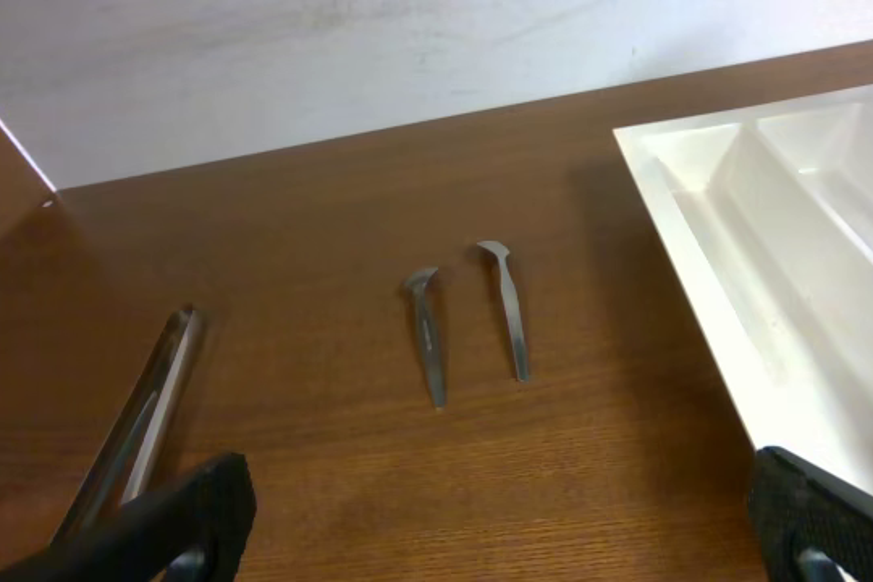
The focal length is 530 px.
How far to go forward till I'm level with the dull metal spoon at [417, 280]? Use a full sentence.
Looking down the gripper's axis, the fingertips are behind the dull metal spoon at [417, 280] by 270 mm.
Tell me the sideways distance I'd have to cover to line up with the dull metal spoon at [417, 280]. Use a full sentence.
The TCP must translate sideways to align with the dull metal spoon at [417, 280], by 62 mm left.
